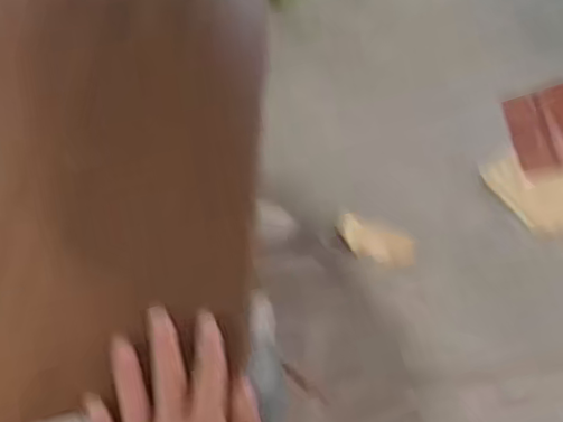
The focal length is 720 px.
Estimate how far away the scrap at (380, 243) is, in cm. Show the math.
Endpoints: (336, 228), (414, 255)
Actual size: about 17.1 cm
Apparent size = sqrt((414 - 336)^2 + (255 - 228)^2) = 83 px
Depth = focal length * actual size / apparent size = 720 * 17.1 / 83 = 148.3 cm
